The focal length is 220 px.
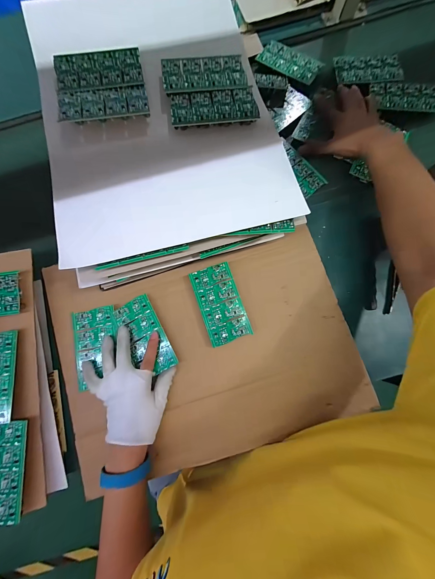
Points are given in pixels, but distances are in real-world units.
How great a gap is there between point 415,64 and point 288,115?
0.432 meters

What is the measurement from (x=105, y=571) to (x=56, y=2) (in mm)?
881

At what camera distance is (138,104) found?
0.339m

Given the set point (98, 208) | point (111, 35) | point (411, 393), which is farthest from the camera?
point (111, 35)

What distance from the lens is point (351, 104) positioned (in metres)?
0.440

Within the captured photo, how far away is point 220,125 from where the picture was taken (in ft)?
1.145

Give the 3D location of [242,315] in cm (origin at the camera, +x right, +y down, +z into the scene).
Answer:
(4.3, 4.6, 38.6)

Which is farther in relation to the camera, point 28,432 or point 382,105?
point 382,105

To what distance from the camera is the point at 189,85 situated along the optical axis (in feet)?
1.165

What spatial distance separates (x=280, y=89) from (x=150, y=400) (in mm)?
650

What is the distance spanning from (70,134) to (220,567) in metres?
0.553

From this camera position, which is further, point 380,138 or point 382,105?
point 382,105

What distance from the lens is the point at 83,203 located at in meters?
0.314

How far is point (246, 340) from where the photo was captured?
1.339 feet

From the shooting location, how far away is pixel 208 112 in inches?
13.52

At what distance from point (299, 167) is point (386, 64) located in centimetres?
30.0

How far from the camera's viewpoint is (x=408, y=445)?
0.199 metres

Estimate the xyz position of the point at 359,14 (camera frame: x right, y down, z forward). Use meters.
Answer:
(0.317, -0.615, 0.505)

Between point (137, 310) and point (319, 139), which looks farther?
point (319, 139)

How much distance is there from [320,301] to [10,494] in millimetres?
565

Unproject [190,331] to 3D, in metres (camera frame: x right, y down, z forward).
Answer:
(-0.049, 0.077, 0.399)

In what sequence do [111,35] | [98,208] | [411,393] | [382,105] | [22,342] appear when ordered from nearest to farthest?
[411,393], [98,208], [22,342], [111,35], [382,105]

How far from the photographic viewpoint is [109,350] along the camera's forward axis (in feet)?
1.195
